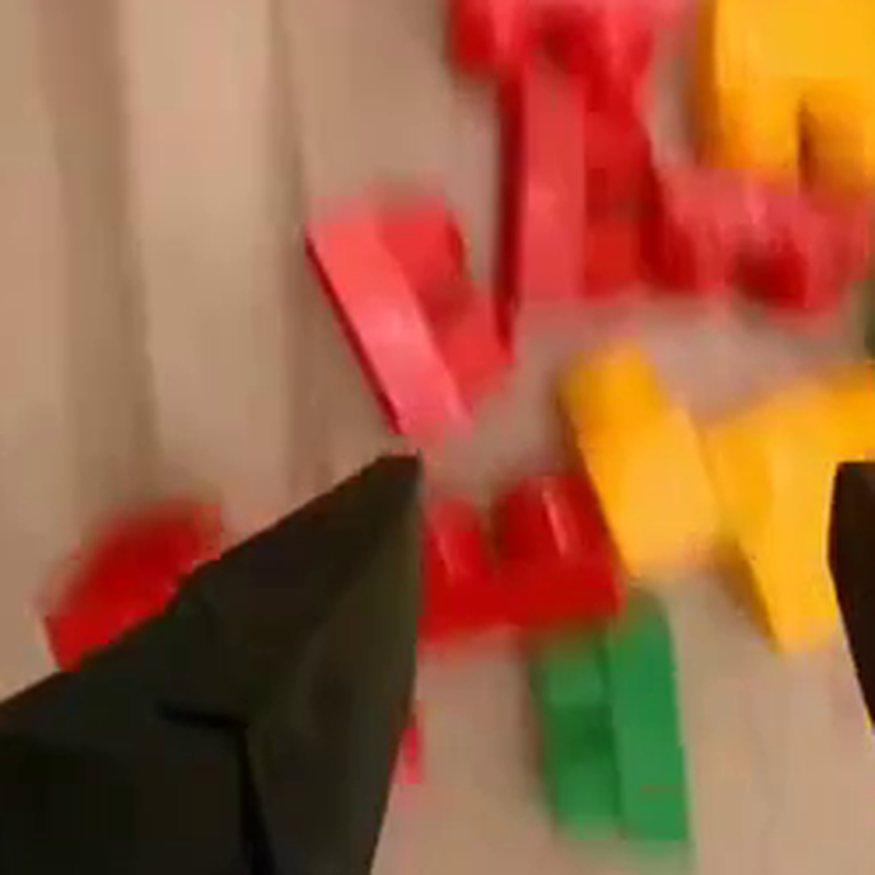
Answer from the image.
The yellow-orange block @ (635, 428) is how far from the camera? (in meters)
0.307 meters.
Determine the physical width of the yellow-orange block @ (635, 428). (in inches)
1.2 inches.
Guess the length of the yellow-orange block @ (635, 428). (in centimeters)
6.4 centimeters.
